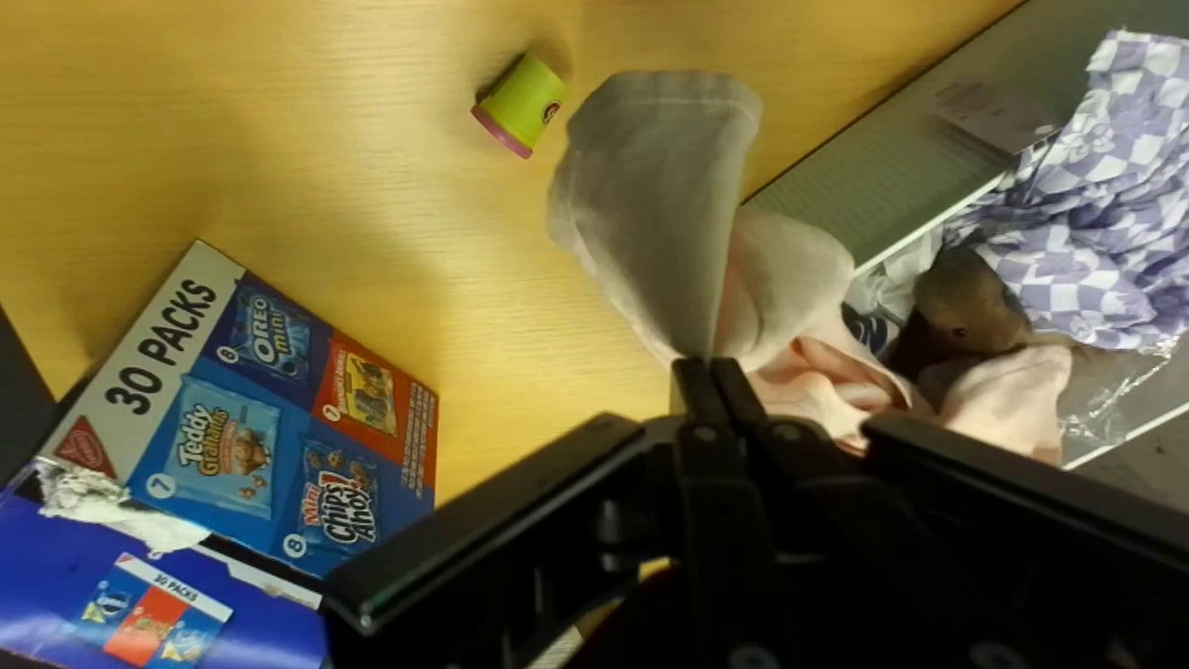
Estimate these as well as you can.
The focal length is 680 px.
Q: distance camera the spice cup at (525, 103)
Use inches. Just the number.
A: 18
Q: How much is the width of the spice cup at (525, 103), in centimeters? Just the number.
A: 6
